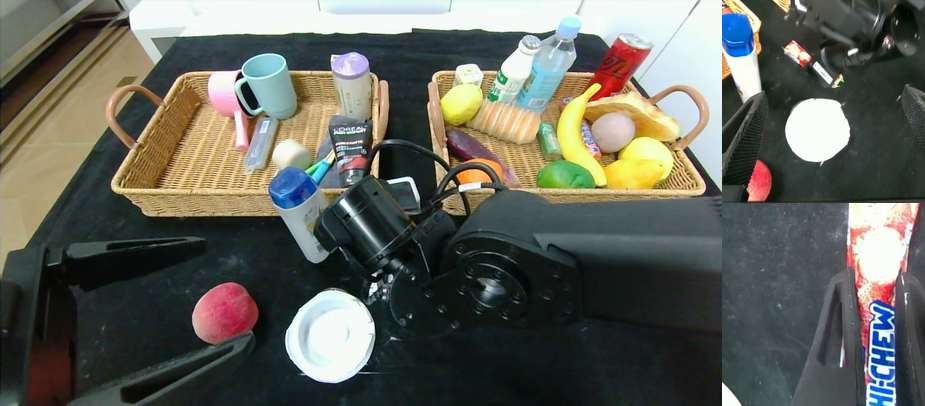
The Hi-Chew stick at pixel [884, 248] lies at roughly 0.106 m from the camera.
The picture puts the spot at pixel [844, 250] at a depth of 0.120 m.
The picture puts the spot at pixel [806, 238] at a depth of 0.120 m.
